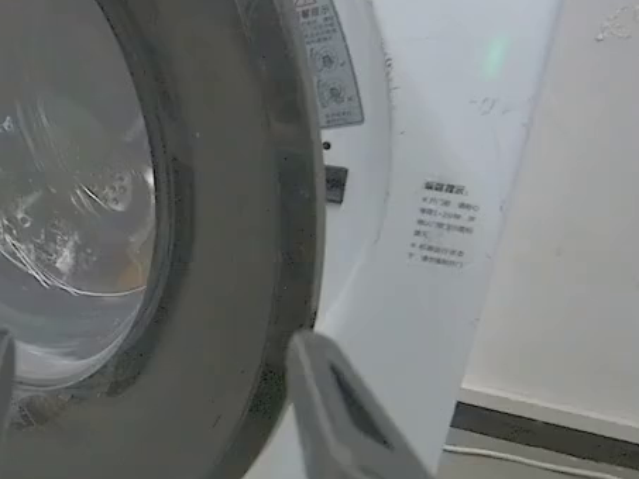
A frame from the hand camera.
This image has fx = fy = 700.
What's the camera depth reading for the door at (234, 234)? approx. 11.9 inches
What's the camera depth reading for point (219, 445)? approx. 13.1 inches
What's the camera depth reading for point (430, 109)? approx. 15.4 inches
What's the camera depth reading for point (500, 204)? approx. 15.8 inches
